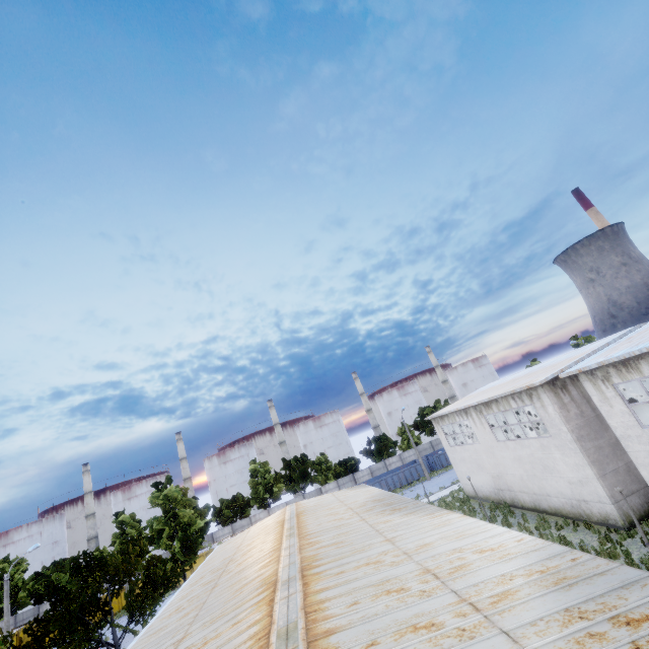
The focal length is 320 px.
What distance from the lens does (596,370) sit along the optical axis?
1553cm

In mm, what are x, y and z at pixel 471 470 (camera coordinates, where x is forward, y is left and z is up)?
(29266, -13215, -13124)

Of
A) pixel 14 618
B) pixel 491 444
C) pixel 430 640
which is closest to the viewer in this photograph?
pixel 430 640

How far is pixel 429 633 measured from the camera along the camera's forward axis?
5703 millimetres

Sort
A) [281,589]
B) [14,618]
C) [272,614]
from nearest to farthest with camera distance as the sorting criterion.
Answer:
[272,614], [281,589], [14,618]

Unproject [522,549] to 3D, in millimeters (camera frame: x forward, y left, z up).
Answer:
(8047, -4916, -5570)

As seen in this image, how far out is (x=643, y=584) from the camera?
554cm

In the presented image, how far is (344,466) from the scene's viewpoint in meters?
58.2

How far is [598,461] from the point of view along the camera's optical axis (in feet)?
57.7

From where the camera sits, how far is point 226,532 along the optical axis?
4916 centimetres

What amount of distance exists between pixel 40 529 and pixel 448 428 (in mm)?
93077

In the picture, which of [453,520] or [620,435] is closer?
[453,520]

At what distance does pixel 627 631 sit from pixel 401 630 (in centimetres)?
346

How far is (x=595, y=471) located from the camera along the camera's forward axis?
57.1ft

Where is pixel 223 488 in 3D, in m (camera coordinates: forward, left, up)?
(77.69, 24.16, -39.21)

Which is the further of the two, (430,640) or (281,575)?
(281,575)

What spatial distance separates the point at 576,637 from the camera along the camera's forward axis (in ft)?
15.6

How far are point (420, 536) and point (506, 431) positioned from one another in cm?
2838

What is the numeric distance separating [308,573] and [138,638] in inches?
327

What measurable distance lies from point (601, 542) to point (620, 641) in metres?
16.4

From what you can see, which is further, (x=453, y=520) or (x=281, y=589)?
(x=453, y=520)

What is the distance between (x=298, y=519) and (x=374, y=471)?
38336 mm

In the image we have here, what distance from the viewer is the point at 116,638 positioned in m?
18.8
